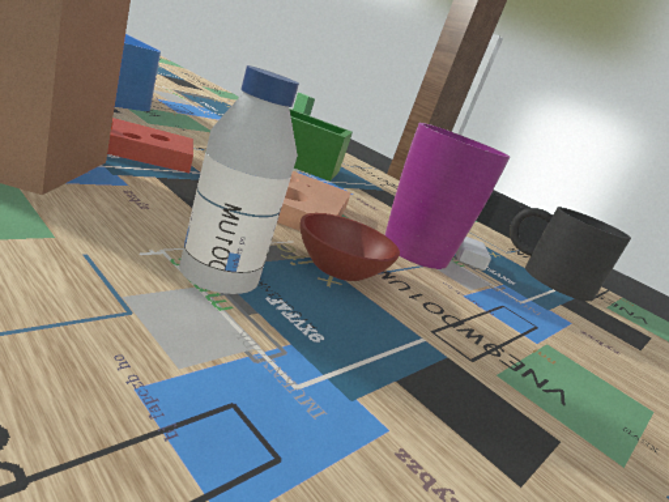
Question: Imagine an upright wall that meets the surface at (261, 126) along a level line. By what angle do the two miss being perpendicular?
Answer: 63°

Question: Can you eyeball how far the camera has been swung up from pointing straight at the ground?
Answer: 69°

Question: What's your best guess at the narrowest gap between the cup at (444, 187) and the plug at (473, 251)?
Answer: 1.2 centimeters

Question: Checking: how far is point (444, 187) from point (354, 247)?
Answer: 9.5 centimeters

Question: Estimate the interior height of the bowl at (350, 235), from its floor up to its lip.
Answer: 2.4 centimeters

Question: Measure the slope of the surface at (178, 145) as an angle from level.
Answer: 2°

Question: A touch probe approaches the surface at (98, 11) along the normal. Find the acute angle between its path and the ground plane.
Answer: 0°

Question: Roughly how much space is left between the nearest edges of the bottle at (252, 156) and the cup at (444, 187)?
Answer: 16.3 centimeters

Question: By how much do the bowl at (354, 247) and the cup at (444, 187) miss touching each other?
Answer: 4.7 centimeters

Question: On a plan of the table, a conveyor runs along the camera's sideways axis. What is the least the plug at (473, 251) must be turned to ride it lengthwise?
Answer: 81°

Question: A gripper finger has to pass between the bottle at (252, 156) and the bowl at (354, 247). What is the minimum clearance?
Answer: 3.9 centimeters

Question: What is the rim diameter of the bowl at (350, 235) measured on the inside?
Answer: 7.6 centimeters

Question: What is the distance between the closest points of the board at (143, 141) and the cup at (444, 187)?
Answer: 20.1 centimeters

